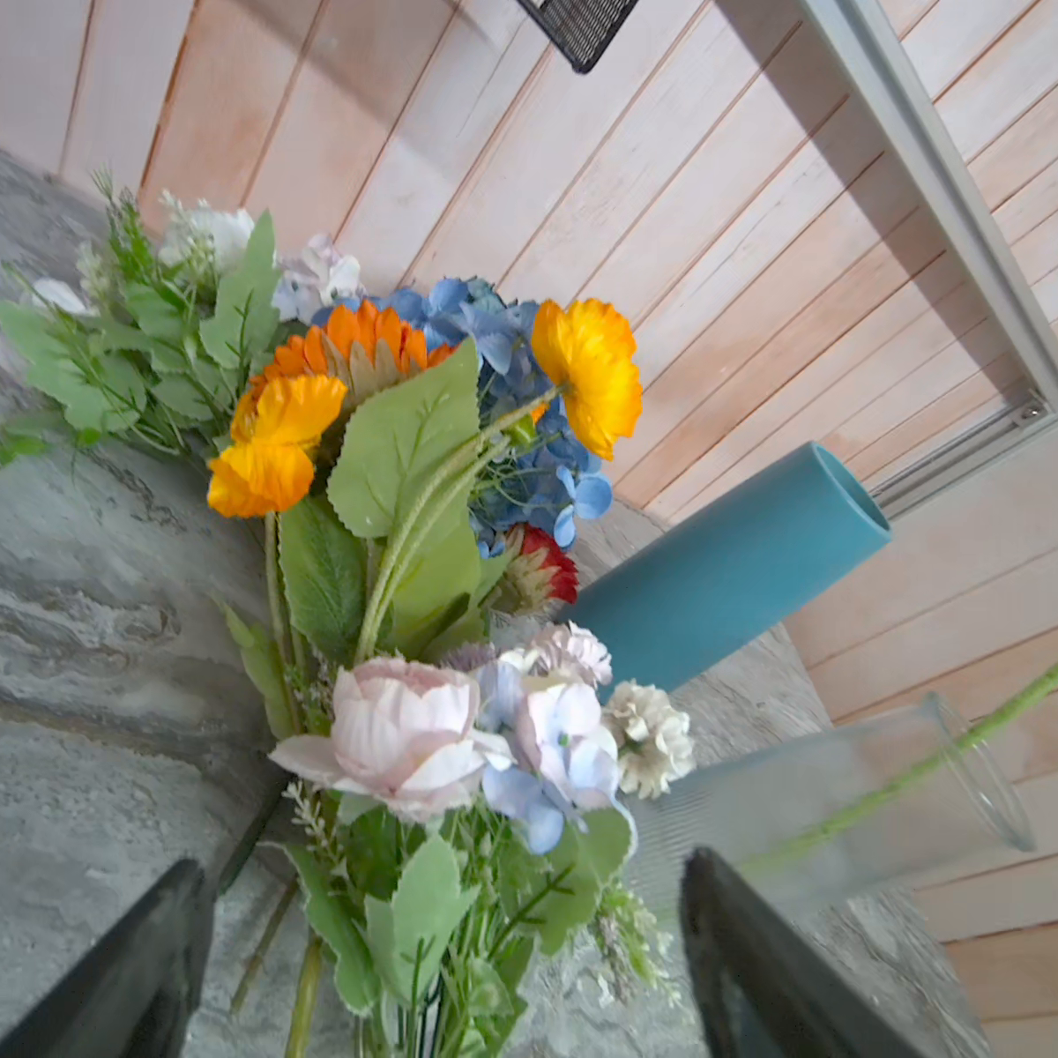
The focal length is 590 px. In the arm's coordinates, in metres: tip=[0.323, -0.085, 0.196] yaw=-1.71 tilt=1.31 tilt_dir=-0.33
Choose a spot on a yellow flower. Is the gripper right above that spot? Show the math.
Yellow flower: at (579, 343)
Going straight down, the gripper lands at: (131, 1048)
Error right in the picture ≈ 0.066 m
Error up in the picture ≈ 0.212 m
Picture right, in the arm's axes = (cos(yaw), sin(yaw)) = (cos(-1.71), sin(-1.71)) = (-0.139, -0.990)
Picture up, in the arm's axes = (-sin(yaw), cos(yaw)) = (0.990, -0.139)
Move = error right * picture right + error up * picture up = 0.066 * (-0.139, -0.990) + 0.212 * (0.990, -0.139) = (0.201, -0.095) m
Target = tip + move = (0.323, -0.085) + (0.201, -0.095) = (0.524, -0.180) m
Distance to move = sqrt(0.201^2 + (-0.095)^2) = 0.222 m
Lined up (within 0.02 m)? 0.222 >= 0.02, so no
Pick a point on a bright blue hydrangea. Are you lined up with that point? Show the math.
Bright blue hydrangea: at (550, 487)
Going straight down, the gripper lands at: (131, 1048)
Error right in the picture ≈ 0.123 m
Error up in the picture ≈ 0.234 m
Picture right, in the arm's axes = (cos(yaw), sin(yaw)) = (cos(-1.71), sin(-1.71)) = (-0.139, -0.990)
Picture up, in the arm's axes = (-sin(yaw), cos(yaw)) = (0.990, -0.139)
Move = error right * picture right + error up * picture up = 0.123 * (-0.139, -0.990) + 0.234 * (0.990, -0.139) = (0.215, -0.154) m
Target = tip + move = (0.323, -0.085) + (0.215, -0.154) = (0.538, -0.239) m
Distance to move = sqrt(0.215^2 + (-0.154)^2) = 0.264 m
Lined up (within 0.02 m)? 0.264 >= 0.02, so no
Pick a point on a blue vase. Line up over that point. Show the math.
Blue vase: at (791, 531)
Going straight down, the gripper lands at: (131, 1048)
Error right in the picture ≈ 0.253 m
Error up in the picture ≈ 0.220 m
Picture right, in the arm's axes = (cos(yaw), sin(yaw)) = (cos(-1.71), sin(-1.71)) = (-0.139, -0.990)
Picture up, in the arm's axes = (-sin(yaw), cos(yaw)) = (0.990, -0.139)
Move = error right * picture right + error up * picture up = 0.253 * (-0.139, -0.990) + 0.220 * (0.990, -0.139) = (0.183, -0.281) m
Target = tip + move = (0.323, -0.085) + (0.183, -0.281) = (0.506, -0.366) m
Distance to move = sqrt(0.183^2 + (-0.281)^2) = 0.335 m
Already lined up (within 0.02 m)? 0.335 >= 0.02, so no
